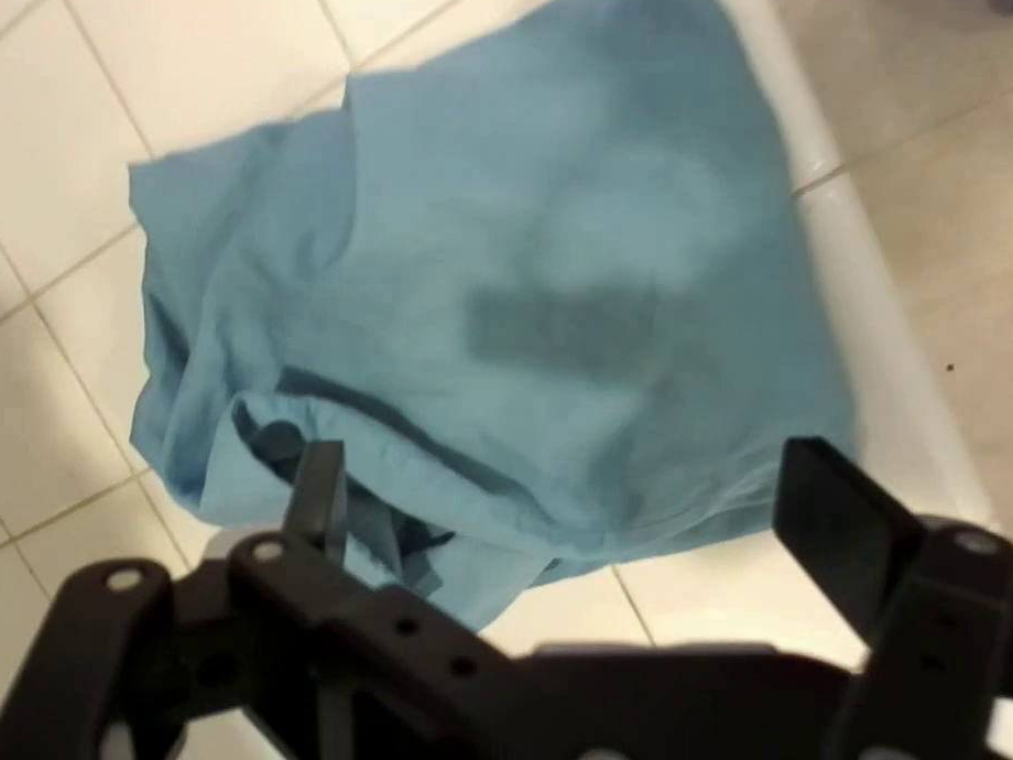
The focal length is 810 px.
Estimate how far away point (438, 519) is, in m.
0.331
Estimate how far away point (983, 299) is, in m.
1.114
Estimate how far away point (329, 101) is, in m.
0.359
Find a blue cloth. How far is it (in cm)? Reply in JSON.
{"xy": [480, 282], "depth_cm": 32.2}
